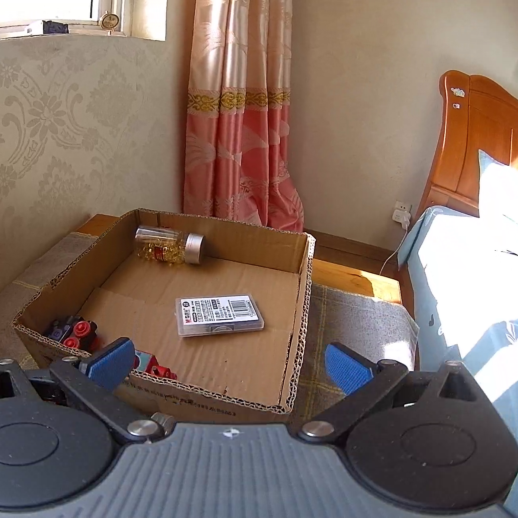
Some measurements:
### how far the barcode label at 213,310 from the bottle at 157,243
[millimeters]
About 128 mm.

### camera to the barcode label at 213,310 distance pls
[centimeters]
About 31.2 cm.

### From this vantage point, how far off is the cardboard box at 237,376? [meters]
About 0.265 m.

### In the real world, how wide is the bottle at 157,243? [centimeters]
About 4.4 cm.

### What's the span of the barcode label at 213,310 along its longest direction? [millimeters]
About 77 mm.

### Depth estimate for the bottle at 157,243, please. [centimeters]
About 37.9 cm.

